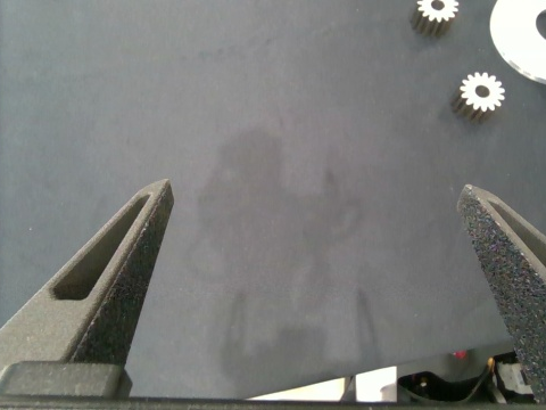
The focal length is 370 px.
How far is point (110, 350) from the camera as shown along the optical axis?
81 millimetres

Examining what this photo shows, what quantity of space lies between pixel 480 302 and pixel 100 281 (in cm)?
33.6

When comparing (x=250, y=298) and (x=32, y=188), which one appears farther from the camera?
(x=32, y=188)

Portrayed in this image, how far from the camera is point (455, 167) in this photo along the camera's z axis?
0.35 meters

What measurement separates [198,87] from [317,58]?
131 millimetres

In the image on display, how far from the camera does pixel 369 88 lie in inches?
15.06

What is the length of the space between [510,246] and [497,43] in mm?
390

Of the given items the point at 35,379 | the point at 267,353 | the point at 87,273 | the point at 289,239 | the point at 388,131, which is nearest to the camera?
the point at 35,379

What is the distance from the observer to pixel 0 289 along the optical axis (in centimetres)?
34.1

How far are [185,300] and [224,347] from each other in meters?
0.05

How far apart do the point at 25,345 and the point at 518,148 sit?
0.42 m

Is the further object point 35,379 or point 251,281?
point 251,281

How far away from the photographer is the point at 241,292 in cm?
33.4

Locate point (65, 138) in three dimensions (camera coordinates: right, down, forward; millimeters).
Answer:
(-211, -68, 380)

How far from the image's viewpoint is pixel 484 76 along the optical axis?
1.155 feet

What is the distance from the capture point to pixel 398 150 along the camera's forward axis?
0.36 m

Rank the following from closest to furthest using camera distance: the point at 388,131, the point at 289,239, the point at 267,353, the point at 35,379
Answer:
the point at 35,379, the point at 267,353, the point at 289,239, the point at 388,131

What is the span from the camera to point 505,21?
0.39 meters

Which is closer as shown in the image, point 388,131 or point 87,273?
point 87,273

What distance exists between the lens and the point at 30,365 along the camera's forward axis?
0.06 meters

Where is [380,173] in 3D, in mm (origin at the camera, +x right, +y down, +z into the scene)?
(105, -31, 357)

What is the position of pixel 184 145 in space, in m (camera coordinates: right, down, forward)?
(-0.088, -0.060, 0.374)

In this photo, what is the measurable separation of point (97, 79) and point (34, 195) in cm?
13.6
